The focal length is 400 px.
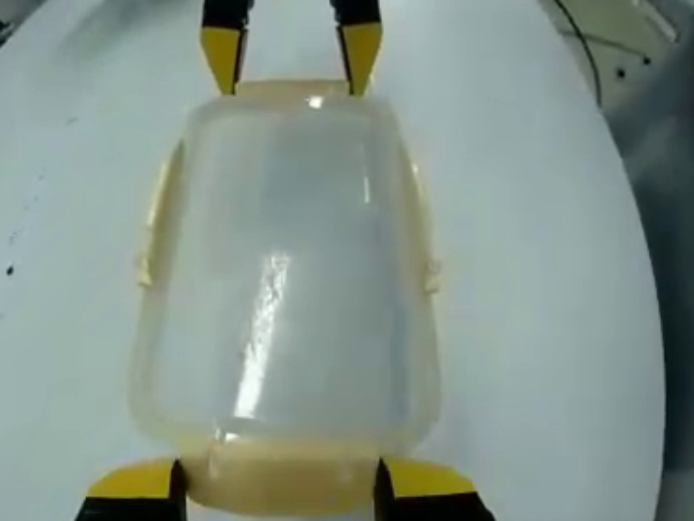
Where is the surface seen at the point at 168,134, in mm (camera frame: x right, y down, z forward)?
(-170, -126, 343)

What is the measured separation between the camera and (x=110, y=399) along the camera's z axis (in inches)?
9.23

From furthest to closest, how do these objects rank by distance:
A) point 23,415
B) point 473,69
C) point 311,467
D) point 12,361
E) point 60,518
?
point 473,69 → point 12,361 → point 23,415 → point 60,518 → point 311,467

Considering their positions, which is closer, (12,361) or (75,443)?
(75,443)

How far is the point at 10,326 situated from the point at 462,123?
1.494ft

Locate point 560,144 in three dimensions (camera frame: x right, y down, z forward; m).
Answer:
(0.197, -0.104, 0.308)

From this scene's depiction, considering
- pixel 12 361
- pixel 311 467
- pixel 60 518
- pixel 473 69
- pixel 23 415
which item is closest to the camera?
pixel 311 467

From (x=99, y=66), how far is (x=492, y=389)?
60.4 cm

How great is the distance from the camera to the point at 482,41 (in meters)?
0.376

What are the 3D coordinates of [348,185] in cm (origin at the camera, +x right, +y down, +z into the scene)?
(0.2, -4.4, 22.8)

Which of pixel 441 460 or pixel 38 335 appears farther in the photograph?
pixel 38 335

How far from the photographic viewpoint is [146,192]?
12.31 inches

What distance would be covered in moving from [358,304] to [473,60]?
0.309 m

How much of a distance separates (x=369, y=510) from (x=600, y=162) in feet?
1.098

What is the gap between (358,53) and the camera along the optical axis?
0.187m

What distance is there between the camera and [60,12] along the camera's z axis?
61.3 cm

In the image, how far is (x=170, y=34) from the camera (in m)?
0.440

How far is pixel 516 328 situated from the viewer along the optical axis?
243 millimetres

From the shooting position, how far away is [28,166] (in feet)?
1.169

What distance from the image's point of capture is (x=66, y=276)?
28.2 cm

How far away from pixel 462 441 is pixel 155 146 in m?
0.360

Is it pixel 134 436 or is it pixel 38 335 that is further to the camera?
pixel 38 335

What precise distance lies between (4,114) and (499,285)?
733 millimetres
